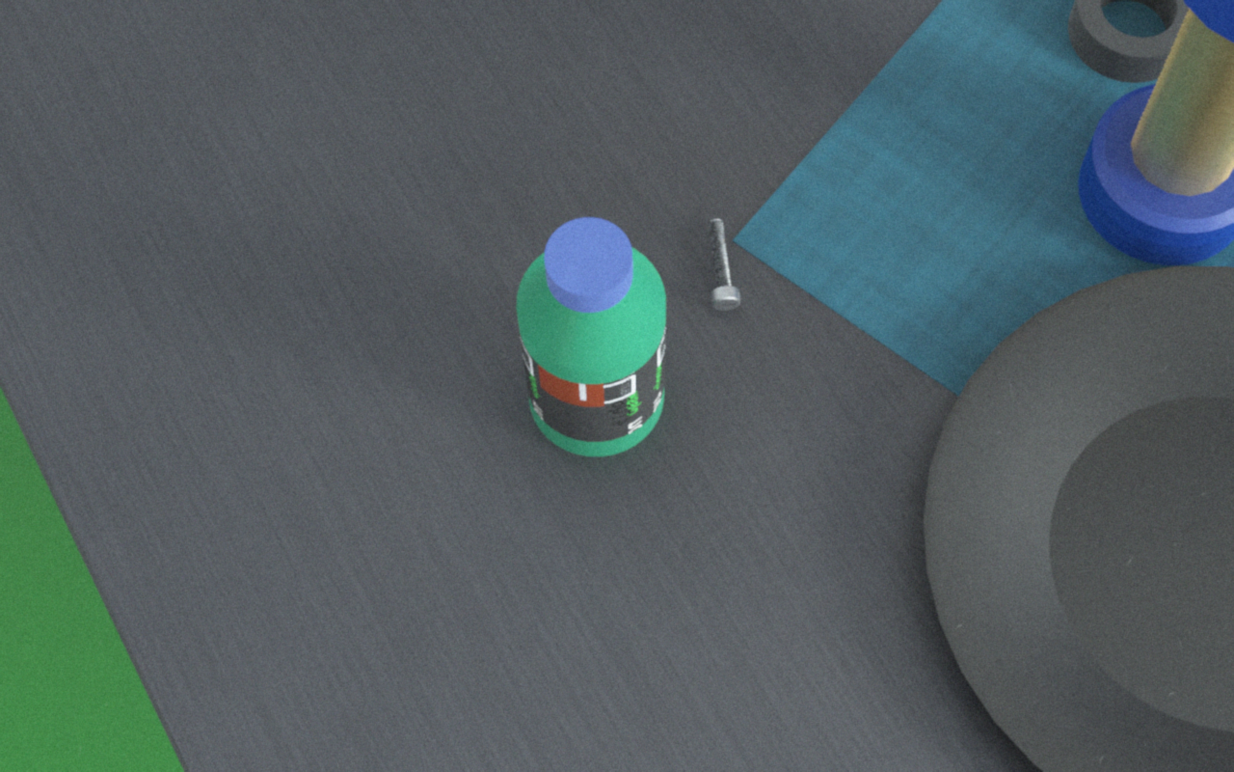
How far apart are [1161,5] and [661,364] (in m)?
0.286

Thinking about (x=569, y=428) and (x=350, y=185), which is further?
(x=350, y=185)

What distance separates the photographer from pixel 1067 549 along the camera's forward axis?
28.35 inches

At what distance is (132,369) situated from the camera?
76.1 cm

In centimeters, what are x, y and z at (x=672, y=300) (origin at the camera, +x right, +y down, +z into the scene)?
(2.2, -3.4, 77.1)

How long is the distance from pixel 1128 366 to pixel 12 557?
100.6 centimetres

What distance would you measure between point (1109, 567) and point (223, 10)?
439 mm

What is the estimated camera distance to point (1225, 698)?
69.6cm

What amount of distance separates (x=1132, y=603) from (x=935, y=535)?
0.257ft

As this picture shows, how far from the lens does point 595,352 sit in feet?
2.185

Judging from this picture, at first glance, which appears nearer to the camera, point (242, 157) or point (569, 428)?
point (569, 428)

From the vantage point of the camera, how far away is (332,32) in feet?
2.709

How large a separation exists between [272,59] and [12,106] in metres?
0.111

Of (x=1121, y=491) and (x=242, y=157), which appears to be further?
(x=242, y=157)

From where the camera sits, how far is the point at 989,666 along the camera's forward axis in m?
0.688

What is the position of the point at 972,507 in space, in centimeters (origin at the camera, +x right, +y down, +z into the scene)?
(13.3, 4.5, 71.6)

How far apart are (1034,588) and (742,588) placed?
4.26 inches

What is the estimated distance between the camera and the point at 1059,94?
2.647 feet

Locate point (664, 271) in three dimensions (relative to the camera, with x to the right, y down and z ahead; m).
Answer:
(0.019, -0.046, 0.776)

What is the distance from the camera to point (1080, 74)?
811 millimetres

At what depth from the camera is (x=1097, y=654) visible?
703 mm
